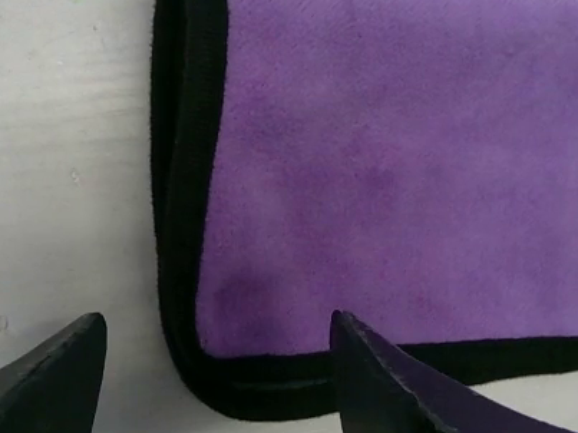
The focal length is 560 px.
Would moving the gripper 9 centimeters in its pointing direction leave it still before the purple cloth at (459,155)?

Nope.

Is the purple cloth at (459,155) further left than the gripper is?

Nope.

